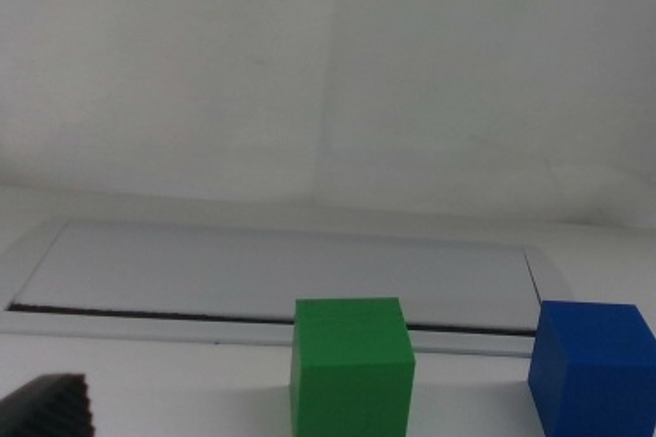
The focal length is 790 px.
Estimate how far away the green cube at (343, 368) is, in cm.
31.7
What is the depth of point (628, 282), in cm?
51.8
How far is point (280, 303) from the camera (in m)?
0.446
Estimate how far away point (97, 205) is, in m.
0.529
